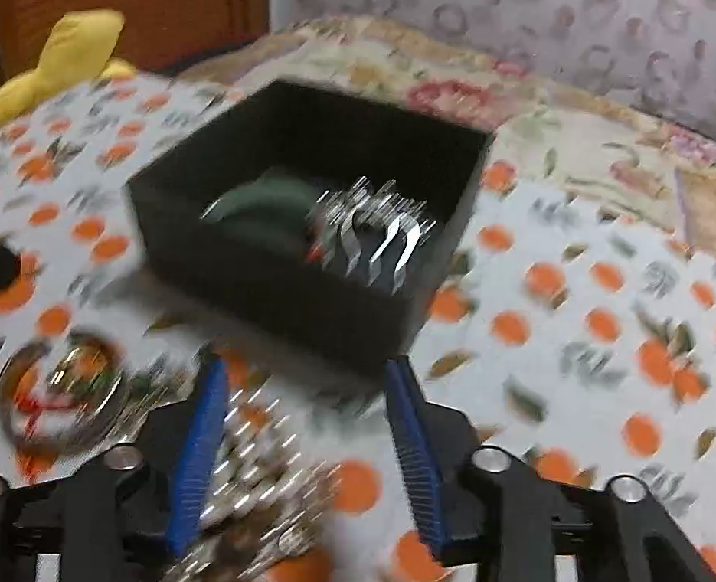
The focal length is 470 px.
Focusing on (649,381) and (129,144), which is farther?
(129,144)

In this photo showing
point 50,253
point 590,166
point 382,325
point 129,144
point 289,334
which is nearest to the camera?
point 382,325

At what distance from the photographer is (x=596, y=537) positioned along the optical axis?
66 mm

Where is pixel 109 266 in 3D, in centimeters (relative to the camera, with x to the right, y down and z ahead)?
(-12.8, -1.1, 21.9)

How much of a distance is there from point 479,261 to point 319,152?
11.2 cm

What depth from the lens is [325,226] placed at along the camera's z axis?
0.225 m

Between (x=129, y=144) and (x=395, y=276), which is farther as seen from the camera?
(x=129, y=144)

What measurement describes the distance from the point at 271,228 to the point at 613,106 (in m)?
1.232

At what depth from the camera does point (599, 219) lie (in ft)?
0.907

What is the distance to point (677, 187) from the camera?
0.855 metres

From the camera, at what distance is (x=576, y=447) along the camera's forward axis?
172mm

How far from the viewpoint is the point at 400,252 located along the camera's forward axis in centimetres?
23.2

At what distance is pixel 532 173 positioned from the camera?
834 millimetres

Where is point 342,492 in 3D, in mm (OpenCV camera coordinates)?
(-4, 71, 157)

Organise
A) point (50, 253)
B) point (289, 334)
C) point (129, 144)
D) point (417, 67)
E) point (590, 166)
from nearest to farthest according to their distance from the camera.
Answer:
point (289, 334), point (50, 253), point (129, 144), point (590, 166), point (417, 67)

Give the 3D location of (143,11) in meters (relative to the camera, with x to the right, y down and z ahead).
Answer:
(-0.469, -0.624, 0.839)

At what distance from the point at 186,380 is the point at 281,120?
161 mm

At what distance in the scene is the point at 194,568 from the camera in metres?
0.128

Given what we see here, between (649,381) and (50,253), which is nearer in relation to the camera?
(649,381)

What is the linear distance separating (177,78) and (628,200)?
38.68 inches

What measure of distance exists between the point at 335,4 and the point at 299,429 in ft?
7.350

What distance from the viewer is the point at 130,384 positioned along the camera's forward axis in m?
0.176

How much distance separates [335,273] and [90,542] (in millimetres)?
110
